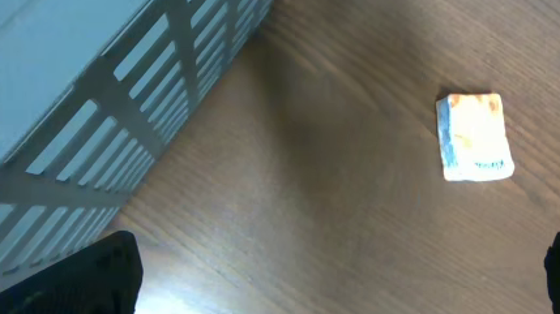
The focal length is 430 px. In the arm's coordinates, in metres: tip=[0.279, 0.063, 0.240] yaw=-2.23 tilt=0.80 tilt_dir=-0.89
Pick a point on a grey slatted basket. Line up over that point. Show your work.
Grey slatted basket: at (28, 205)
Spot straight below the gripper: (260, 248)
Offset right in the image ≈ -0.091 m
Offset up in the image ≈ 0.014 m
Image right, in the arm's axes = (cos(yaw), sin(yaw)) = (cos(-2.23), sin(-2.23)) = (-0.612, -0.790)
Image up, in the arm's axes = (-sin(yaw), cos(yaw)) = (0.790, -0.612)
Move = offset right · image right + offset up · image up = -0.091 · (-0.612, -0.790) + 0.014 · (0.790, -0.612) = (0.067, 0.063) m
Goal = tip + move = (0.279, 0.063) + (0.067, 0.063) = (0.346, 0.126) m
Distance to move = √(0.067² + 0.063²) = 0.092 m
Already lined up (within 0.02 m)? 0.092 ≥ 0.02, so no
